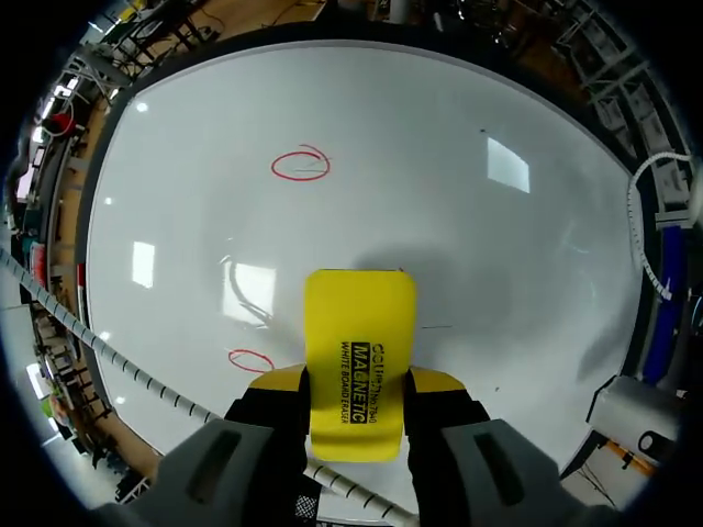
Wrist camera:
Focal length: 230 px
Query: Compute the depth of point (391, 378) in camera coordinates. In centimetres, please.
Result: Roughly 9.2 cm from the viewpoint.
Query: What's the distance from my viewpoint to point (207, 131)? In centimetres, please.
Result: About 15.6 cm.
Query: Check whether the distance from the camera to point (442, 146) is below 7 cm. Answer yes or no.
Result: No.
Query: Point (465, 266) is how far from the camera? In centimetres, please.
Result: Close to 15.5 cm.
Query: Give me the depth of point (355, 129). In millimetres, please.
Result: That's 153 mm.
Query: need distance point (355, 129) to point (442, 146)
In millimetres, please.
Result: Estimated: 68 mm.
